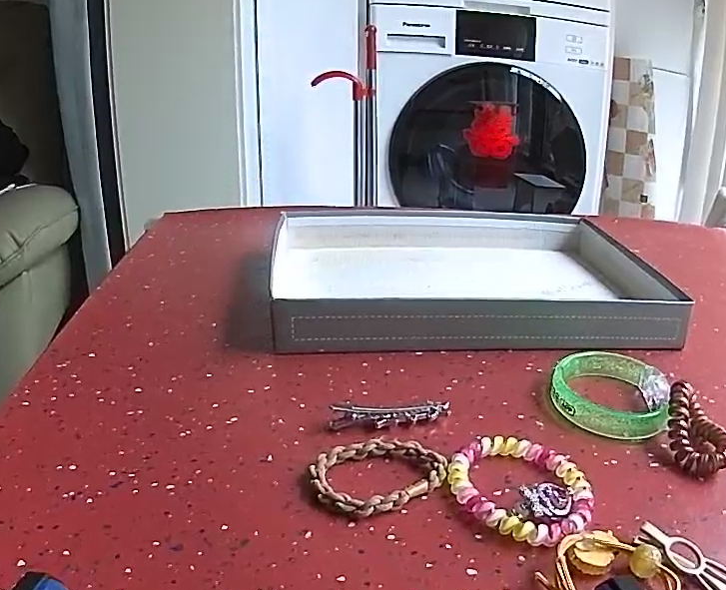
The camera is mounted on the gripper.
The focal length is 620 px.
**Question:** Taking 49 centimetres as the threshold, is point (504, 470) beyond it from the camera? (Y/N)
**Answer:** N.

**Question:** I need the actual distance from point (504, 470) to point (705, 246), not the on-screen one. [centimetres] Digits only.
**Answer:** 53.3

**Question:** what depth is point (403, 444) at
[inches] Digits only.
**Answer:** 11.2

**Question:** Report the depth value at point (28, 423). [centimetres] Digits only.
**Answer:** 30.7

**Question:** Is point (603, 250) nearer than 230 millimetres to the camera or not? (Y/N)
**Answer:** N.

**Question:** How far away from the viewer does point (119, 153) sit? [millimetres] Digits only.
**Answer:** 1166

